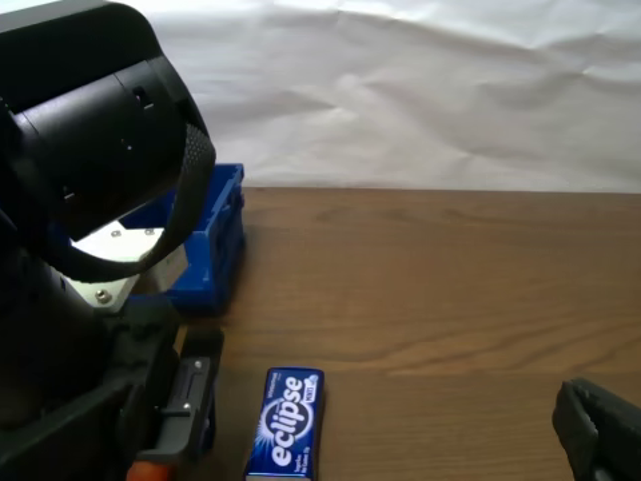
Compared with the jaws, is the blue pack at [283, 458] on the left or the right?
left
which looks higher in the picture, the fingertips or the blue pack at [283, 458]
The fingertips.
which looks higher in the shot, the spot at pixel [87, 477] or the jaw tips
The jaw tips.
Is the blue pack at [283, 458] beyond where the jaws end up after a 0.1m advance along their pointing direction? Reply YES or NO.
NO.
